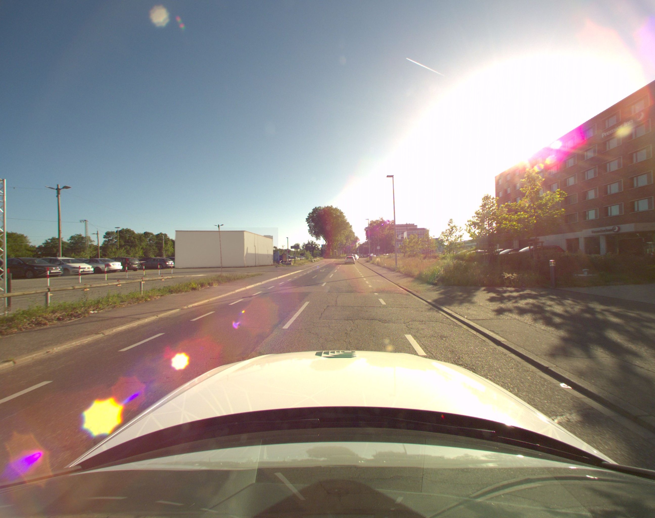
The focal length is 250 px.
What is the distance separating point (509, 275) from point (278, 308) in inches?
410

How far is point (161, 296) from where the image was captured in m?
9.83

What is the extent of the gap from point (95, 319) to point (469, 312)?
383 inches

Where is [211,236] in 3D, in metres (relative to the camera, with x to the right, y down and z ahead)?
(-11.94, -2.04, 24.33)

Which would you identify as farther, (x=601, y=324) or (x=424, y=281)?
(x=424, y=281)

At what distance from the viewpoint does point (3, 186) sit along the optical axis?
20.7 ft

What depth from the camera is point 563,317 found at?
5405 mm

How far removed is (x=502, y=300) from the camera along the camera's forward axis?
7.40m

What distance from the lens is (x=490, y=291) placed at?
29.5 ft

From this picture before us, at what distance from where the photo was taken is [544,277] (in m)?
10.6

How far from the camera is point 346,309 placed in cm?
665

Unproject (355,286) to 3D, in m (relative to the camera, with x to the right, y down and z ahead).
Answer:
(1.12, 1.34, 11.47)

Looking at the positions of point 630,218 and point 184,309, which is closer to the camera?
point 184,309

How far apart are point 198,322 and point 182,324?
357 millimetres

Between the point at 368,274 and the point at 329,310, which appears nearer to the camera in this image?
the point at 329,310

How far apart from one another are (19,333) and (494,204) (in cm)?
2662

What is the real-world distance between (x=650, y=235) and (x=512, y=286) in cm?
3645

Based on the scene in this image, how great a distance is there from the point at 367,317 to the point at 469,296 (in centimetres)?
450

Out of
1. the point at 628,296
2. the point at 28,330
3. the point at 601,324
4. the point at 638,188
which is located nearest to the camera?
the point at 601,324

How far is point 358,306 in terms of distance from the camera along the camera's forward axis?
7225mm

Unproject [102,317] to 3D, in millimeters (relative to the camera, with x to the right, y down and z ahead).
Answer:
(-6199, 1593, 6611)

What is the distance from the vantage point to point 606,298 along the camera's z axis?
7.04 meters

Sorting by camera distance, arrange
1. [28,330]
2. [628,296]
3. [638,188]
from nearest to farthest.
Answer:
[28,330], [628,296], [638,188]
